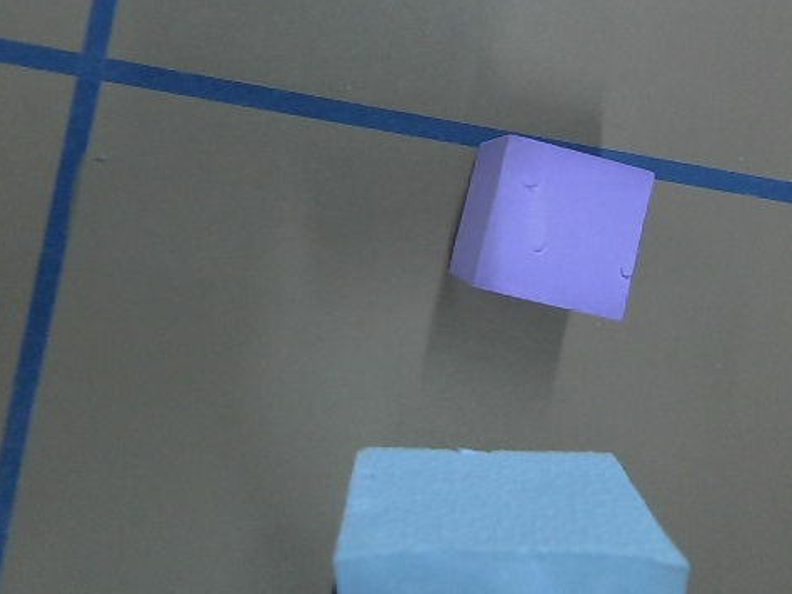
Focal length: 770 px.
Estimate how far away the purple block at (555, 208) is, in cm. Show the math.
Real size ≈ 6.0 cm
Endpoints: (533, 300), (570, 150)
Size in the image = √((570 - 533)² + (300 - 150)²) = 154 px
Distance = focal length · real size / size in the image = 770 · 6.0 / 154 = 30.0 cm
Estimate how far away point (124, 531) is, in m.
0.329
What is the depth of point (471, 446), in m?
0.352
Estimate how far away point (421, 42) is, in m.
0.351
